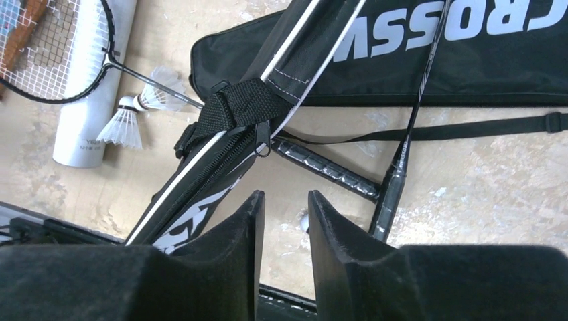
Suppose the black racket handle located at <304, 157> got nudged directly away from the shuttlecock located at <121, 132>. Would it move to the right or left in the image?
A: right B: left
A
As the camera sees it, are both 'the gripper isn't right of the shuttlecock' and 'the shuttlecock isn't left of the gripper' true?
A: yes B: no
B
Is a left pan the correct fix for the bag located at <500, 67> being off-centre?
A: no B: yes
A
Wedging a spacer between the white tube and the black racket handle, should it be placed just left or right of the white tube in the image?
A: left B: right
B
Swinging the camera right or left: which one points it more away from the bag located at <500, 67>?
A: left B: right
A
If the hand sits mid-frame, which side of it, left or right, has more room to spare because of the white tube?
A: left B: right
B
